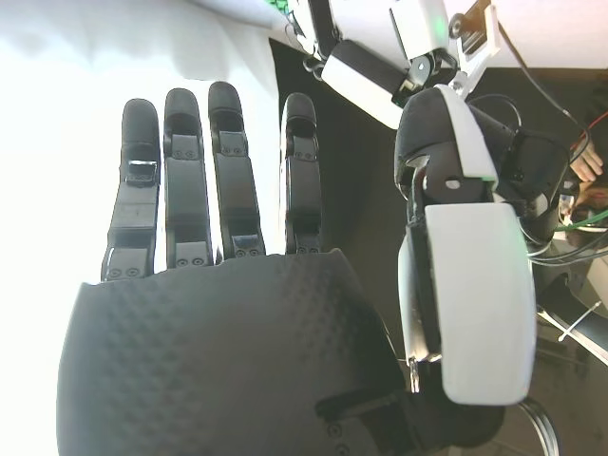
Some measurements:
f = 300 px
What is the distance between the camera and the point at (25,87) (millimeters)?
Estimated at 310 mm.
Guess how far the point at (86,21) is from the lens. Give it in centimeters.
It's about 33.8 cm away.
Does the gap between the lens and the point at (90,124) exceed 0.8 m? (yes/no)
no
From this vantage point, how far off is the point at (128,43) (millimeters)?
The point at (128,43) sits about 375 mm away.
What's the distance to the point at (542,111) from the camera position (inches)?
I'd say 30.2 in.
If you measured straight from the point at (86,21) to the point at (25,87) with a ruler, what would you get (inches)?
It comes to 4.3 in.
